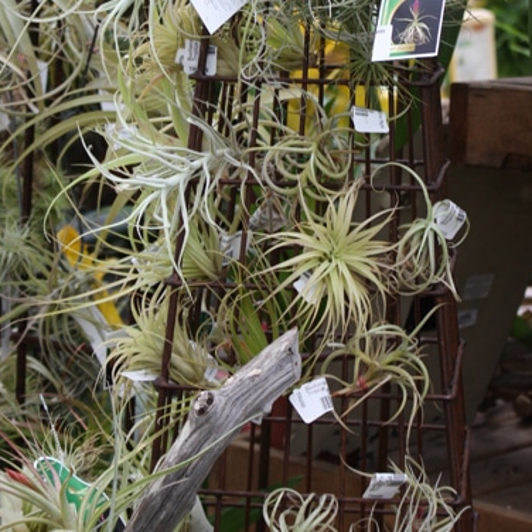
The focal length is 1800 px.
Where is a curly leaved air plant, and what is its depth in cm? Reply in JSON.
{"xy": [331, 265], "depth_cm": 146.0}
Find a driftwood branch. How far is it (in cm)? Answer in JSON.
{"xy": [205, 449], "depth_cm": 141.8}
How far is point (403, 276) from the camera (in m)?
1.494
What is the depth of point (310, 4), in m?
1.449
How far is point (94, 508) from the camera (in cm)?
146.7
